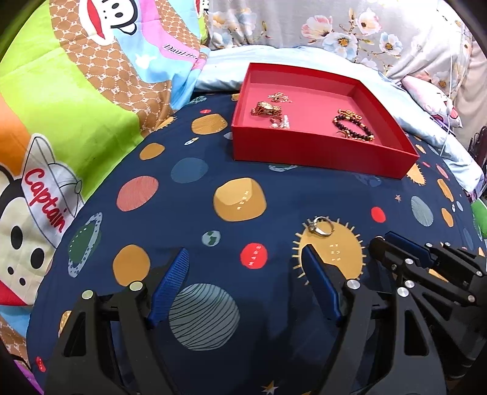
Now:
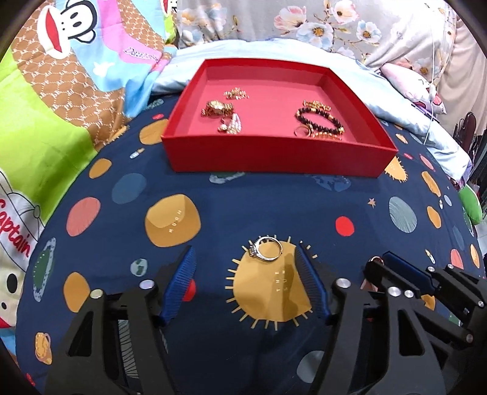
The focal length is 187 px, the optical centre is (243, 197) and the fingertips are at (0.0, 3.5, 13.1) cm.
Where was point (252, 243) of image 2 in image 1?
[310, 221]
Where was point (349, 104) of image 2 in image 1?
[378, 114]
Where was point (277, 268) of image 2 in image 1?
[332, 242]
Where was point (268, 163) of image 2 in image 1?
[318, 158]
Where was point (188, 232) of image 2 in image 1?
[254, 210]
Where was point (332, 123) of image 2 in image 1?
[363, 131]
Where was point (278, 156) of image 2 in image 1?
[327, 153]
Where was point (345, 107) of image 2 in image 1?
[374, 117]
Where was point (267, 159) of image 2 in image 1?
[318, 155]
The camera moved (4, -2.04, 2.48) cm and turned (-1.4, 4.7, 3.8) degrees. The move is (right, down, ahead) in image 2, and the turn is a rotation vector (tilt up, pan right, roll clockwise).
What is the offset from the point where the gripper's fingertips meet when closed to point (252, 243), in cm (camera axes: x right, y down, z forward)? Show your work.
In image 1: (310, 221)
Lens distortion: too large to triangulate
Estimated depth ≈ 13.5 cm
Right of the camera = (x - centre x) * depth / focal length = (252 - 243) * 13.5 / 187 = 0.6 cm
Down from the camera = (y - centre y) * depth / focal length = (243 - 197) * 13.5 / 187 = 3.3 cm
Offset = (right, down, depth) - fingertips = (0.6, 3.3, 13.5) - (0.0, 3.5, 13.1) = (0.6, -0.2, 0.4) cm
If I closed now, would that point be between the fingertips? yes
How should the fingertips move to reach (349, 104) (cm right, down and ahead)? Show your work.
In image 1: (378, 114)
Lens distortion: too large to triangulate
Estimated depth ≈ 23.1 cm
Right of the camera ≈ 16.5 cm
Down from the camera ≈ -14.5 cm
Offset = (right, down, depth) - fingertips = (16.5, -14.5, 23.1) - (0.0, 3.5, 13.1) = (16.5, -18.0, 10.0) cm
If I closed now, would that point be between the fingertips? no
